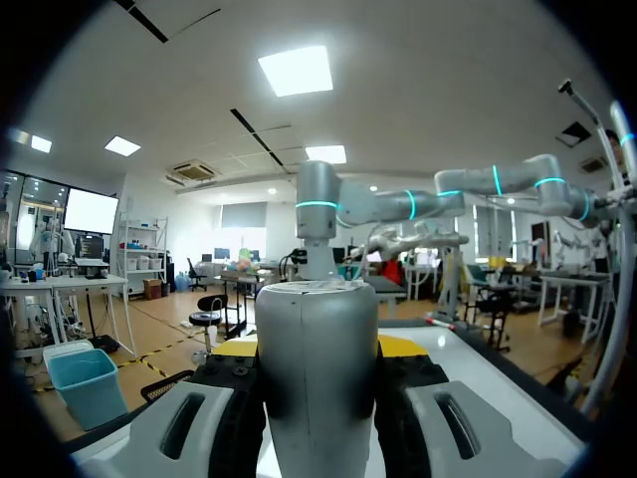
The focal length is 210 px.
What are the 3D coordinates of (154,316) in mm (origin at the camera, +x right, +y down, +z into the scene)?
(-2522, 1043, 2272)

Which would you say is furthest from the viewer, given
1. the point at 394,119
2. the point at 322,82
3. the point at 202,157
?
the point at 202,157

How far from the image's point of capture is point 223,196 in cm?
491.6

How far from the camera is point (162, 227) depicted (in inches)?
155.45

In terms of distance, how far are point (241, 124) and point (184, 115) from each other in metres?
0.79

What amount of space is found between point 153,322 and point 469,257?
6373 mm

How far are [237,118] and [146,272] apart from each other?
3.73 metres

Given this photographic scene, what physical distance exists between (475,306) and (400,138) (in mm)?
2468

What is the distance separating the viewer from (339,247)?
4870 millimetres

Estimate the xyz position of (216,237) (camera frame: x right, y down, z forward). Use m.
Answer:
(-2.922, -0.244, 5.239)

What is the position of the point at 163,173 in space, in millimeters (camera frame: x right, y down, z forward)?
(-3360, -1530, 3299)

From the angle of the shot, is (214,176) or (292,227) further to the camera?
(292,227)

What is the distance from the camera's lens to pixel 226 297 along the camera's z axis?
1.71 m

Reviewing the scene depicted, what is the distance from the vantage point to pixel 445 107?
1.70 m

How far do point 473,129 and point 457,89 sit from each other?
0.87m

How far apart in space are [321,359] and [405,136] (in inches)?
123.82

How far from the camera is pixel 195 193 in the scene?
14.749 feet

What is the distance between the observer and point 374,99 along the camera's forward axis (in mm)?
1819

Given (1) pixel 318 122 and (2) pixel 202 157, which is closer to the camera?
(1) pixel 318 122

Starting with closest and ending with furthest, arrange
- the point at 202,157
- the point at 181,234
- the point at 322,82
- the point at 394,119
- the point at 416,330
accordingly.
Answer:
the point at 416,330, the point at 322,82, the point at 394,119, the point at 202,157, the point at 181,234

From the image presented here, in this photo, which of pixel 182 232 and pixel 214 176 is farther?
pixel 182 232

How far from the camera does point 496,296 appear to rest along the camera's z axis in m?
1.77

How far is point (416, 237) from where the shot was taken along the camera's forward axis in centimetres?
150.3
